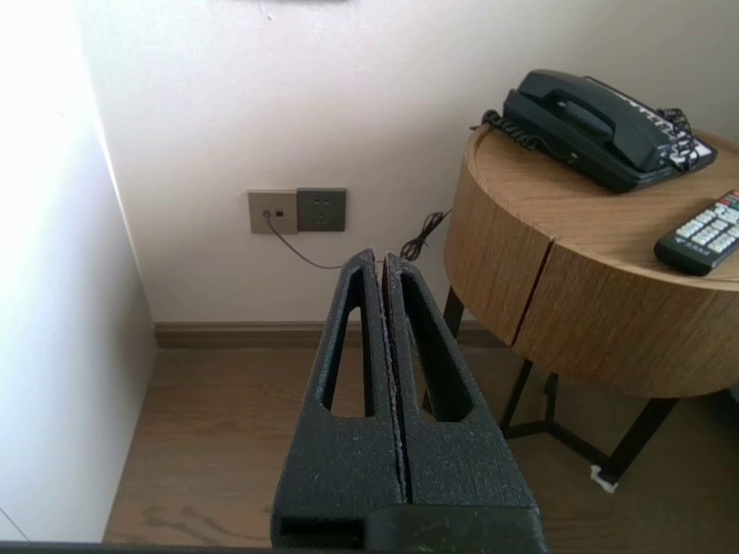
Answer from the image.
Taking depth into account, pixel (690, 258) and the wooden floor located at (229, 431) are 83.2 cm apart.
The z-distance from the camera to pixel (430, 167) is 89.8 cm.
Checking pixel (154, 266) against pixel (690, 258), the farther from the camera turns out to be pixel (154, 266).
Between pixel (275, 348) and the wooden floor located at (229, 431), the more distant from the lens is pixel (275, 348).
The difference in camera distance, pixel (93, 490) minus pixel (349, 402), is -27.8 cm.
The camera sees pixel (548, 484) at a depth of 95.8 cm.
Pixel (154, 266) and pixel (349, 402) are 49.1 cm apart.
